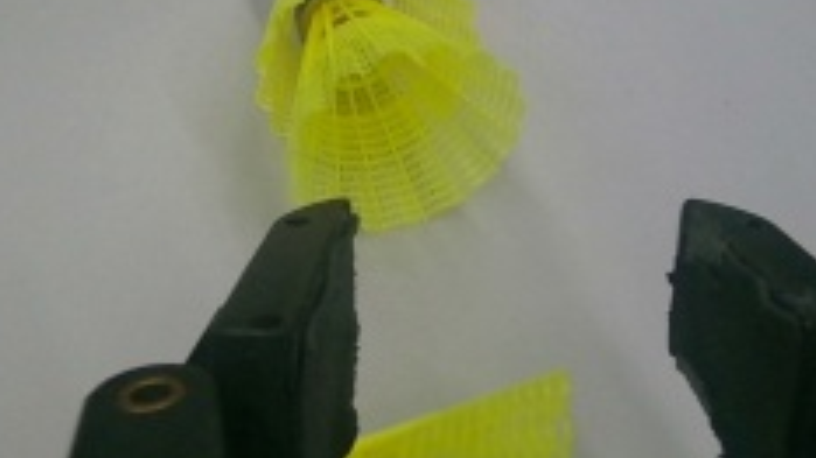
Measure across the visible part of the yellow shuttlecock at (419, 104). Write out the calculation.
Physical size ≈ 8.0 cm
Endpoints: (261, 45), (514, 140)
Size in pixels = √((514 - 261)² + (140 - 45)²) = 270 px
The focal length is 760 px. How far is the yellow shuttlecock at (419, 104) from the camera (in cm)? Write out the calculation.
Distance from the camera = focal length · physical size / size in pixels = 760 · 8.0 / 270 = 22.5 cm
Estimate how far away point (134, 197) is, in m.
0.207
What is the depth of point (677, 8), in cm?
29.5
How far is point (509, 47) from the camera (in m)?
0.266
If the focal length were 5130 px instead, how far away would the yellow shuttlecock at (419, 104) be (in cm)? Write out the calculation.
Distance from the camera = focal length · physical size / size in pixels = 5130 · 8.0 / 270 = 152.0 cm
